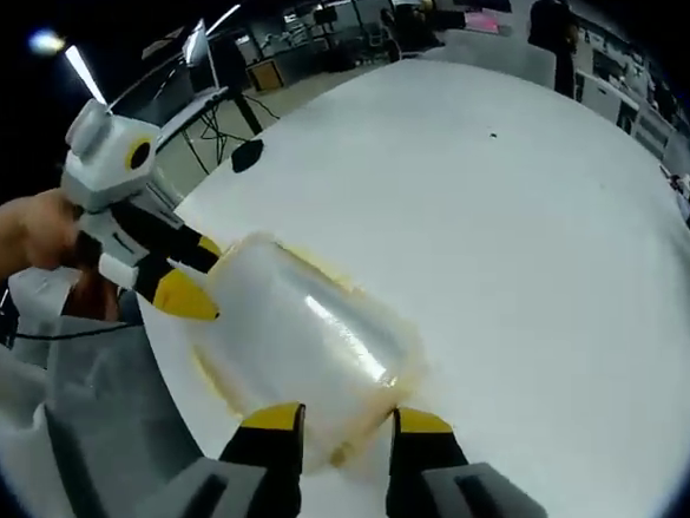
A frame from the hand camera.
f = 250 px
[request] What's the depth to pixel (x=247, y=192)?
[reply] 394 mm.
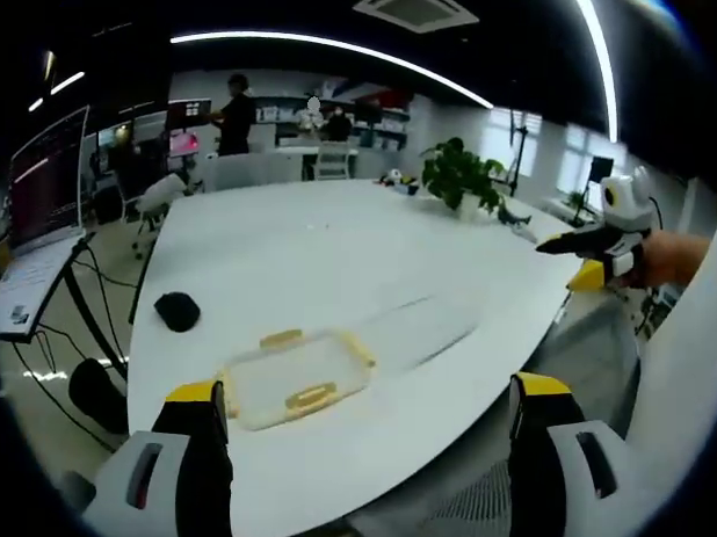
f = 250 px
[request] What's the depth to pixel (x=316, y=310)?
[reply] 400 mm.
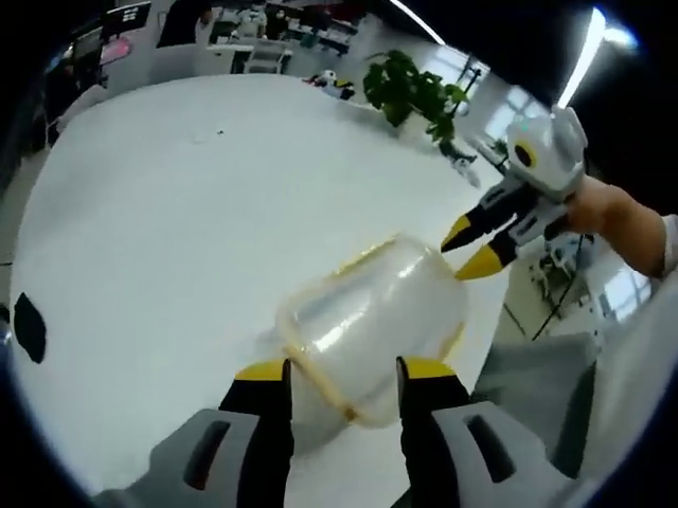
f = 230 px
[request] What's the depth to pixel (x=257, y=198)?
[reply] 282 mm.
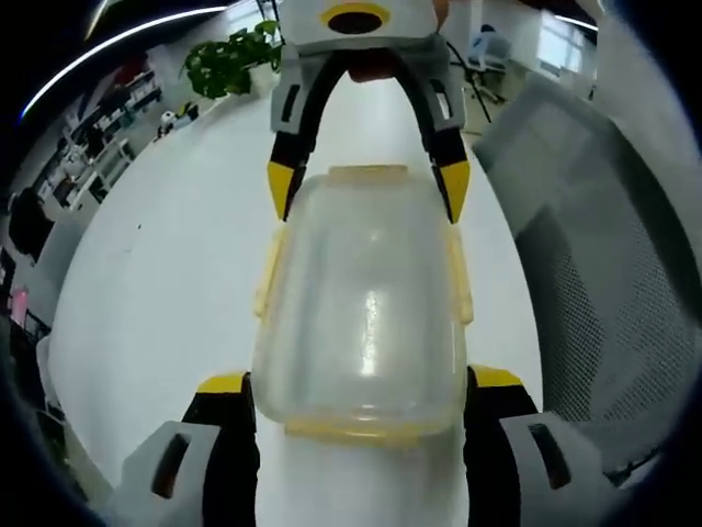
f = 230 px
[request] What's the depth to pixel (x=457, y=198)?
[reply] 152 mm.
